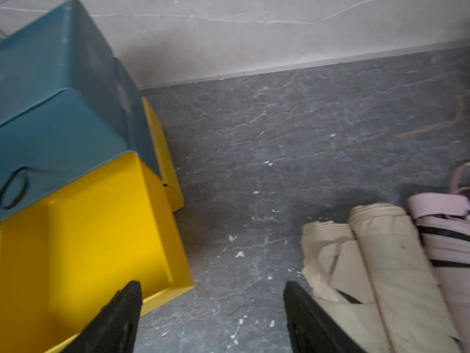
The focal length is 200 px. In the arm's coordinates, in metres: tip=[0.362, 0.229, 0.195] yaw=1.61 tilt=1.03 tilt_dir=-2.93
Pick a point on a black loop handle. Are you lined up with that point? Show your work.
Black loop handle: pixel (23, 169)
Spot straight below the gripper: (259, 300)
Error right in the image ≈ -0.189 m
Error up in the image ≈ 0.092 m
Image right, in the arm's axes = (cos(yaw), sin(yaw)) = (cos(1.61), sin(1.61)) = (-0.039, 0.999)
Image up, in the arm's axes = (-sin(yaw), cos(yaw)) = (-0.999, -0.039)
Move = error right * image right + error up * image up = -0.189 * (-0.039, 0.999) + 0.092 * (-0.999, -0.039) = (-0.085, -0.192) m
New position = tip + move = (0.362, 0.229) + (-0.085, -0.192) = (0.277, 0.037) m
Distance to move = sqrt((-0.085)^2 + (-0.192)^2) = 0.210 m
Lined up (within 0.02 m)? 0.210 >= 0.02, so no
